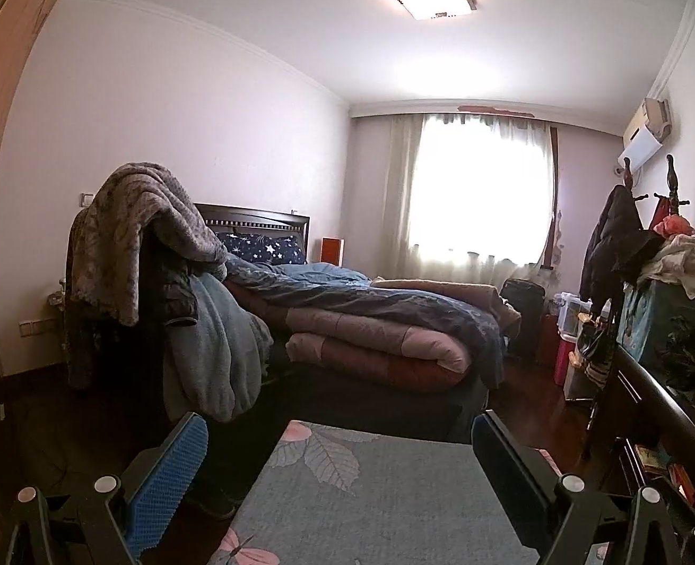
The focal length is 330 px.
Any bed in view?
yep
